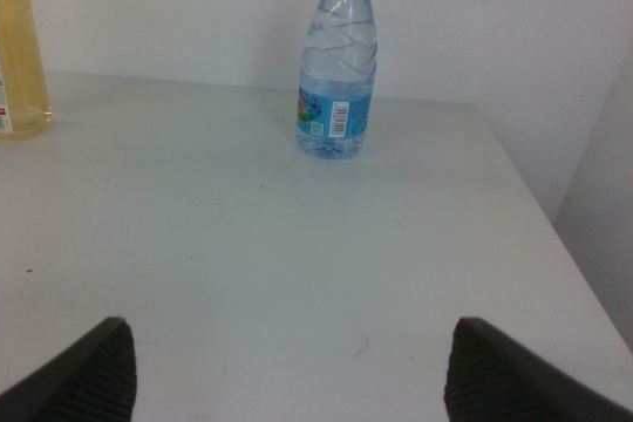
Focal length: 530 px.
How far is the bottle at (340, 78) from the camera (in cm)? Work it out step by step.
Physical size: about 6.4 cm
Endpoints: (300, 73), (373, 82)
Apparent size = sqrt((373 - 300)^2 + (82 - 73)^2) = 74 px
Distance from the camera = focal length * physical size / apparent size = 530 * 6.4 / 74 = 45.8 cm
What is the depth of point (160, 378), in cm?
27.0
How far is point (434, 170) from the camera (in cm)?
47.8
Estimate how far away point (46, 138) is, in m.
0.49
